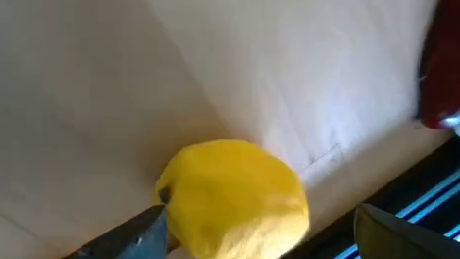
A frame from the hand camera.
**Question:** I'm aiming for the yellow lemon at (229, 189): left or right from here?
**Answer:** left

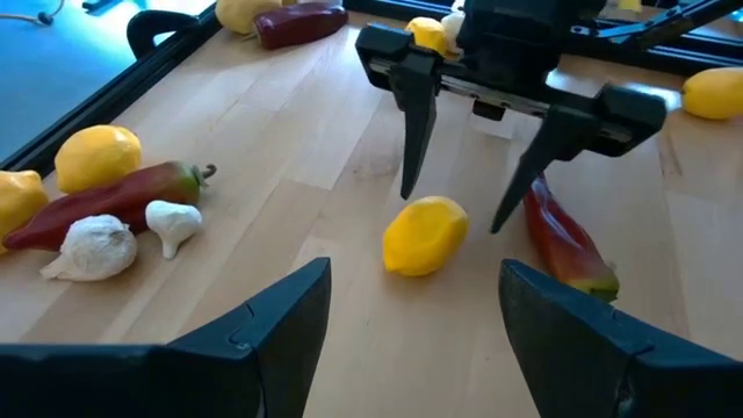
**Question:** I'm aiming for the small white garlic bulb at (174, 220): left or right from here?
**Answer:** left

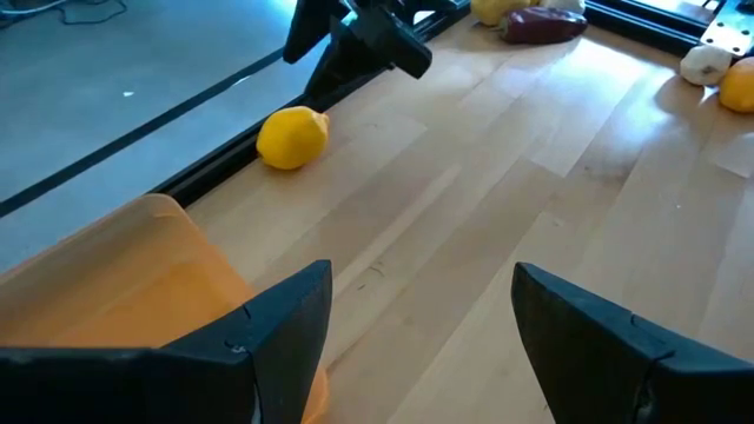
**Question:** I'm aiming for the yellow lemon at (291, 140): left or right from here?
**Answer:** left

